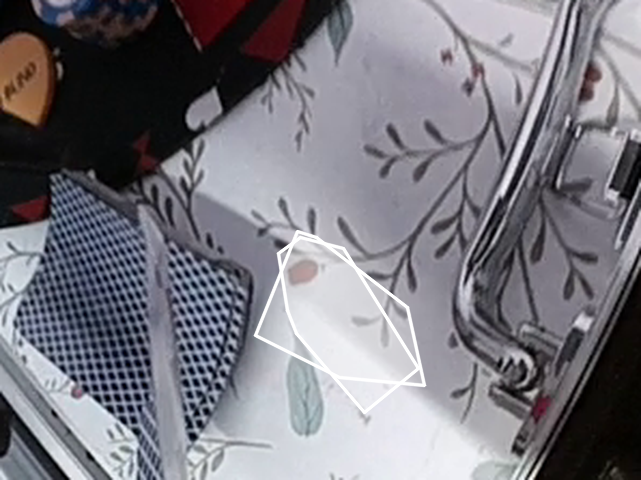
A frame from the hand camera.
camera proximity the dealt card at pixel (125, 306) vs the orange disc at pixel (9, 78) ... The dealt card.
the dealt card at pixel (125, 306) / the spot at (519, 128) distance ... 0.127 meters.
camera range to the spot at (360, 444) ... 0.198 meters.
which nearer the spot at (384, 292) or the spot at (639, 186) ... The spot at (639, 186).
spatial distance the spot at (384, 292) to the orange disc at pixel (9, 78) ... 0.178 meters.
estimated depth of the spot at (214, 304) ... 0.212 meters.
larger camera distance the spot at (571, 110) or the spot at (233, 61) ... The spot at (233, 61).
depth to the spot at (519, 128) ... 0.178 meters.
